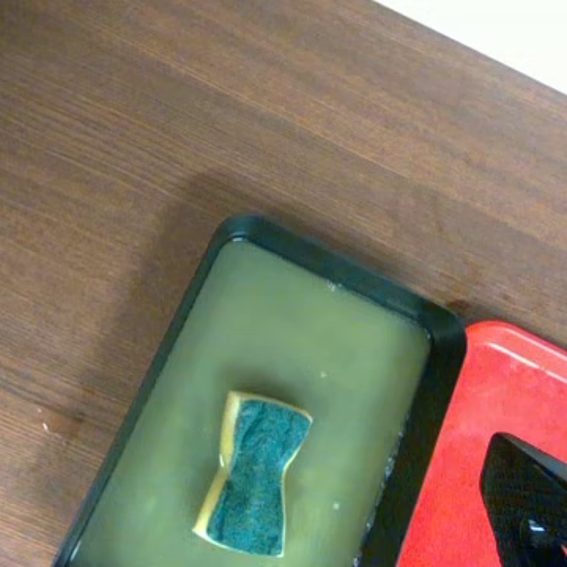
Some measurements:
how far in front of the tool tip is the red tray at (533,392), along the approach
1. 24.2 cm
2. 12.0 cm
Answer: 1.
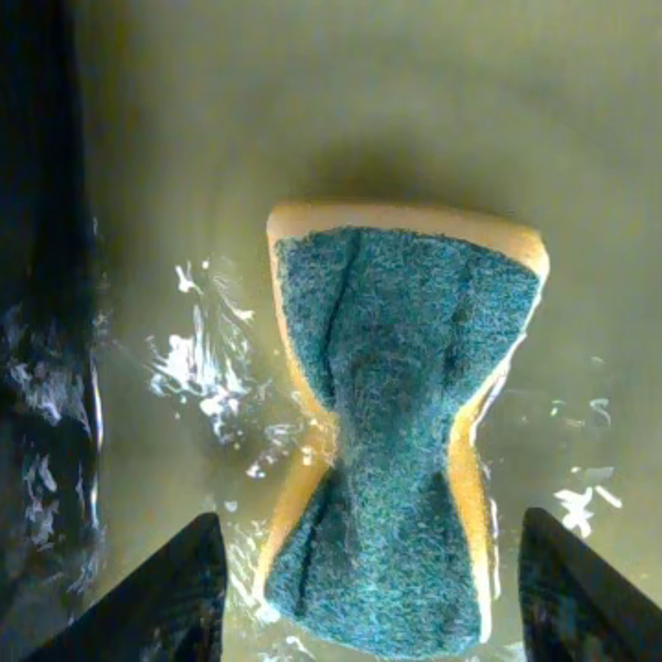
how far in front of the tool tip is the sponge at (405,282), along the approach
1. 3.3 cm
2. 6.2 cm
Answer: 1.
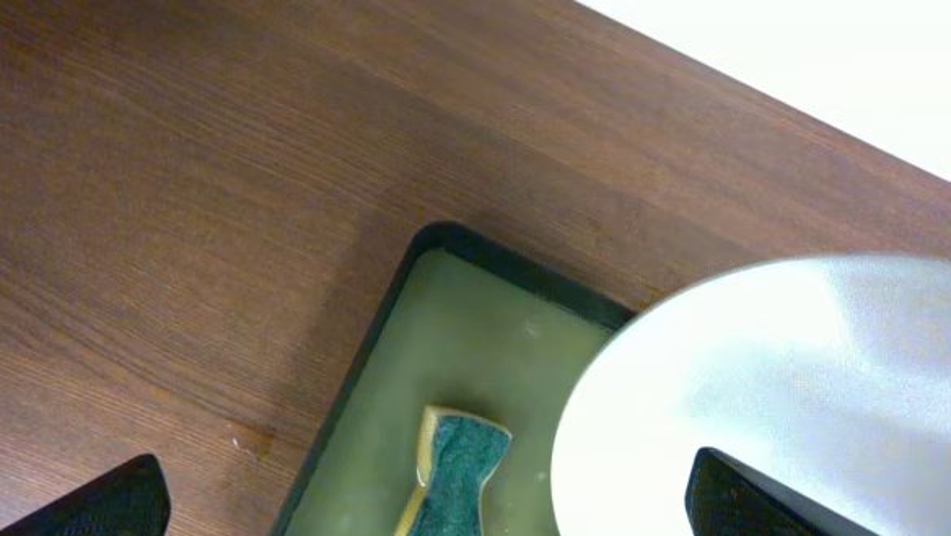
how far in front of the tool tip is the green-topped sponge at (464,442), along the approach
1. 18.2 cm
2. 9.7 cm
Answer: 1.
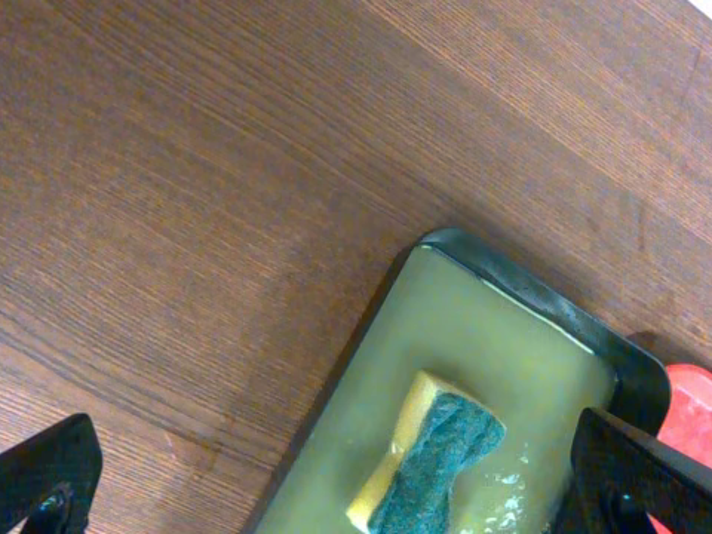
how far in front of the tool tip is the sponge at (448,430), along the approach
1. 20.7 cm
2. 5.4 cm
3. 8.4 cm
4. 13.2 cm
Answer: 4.
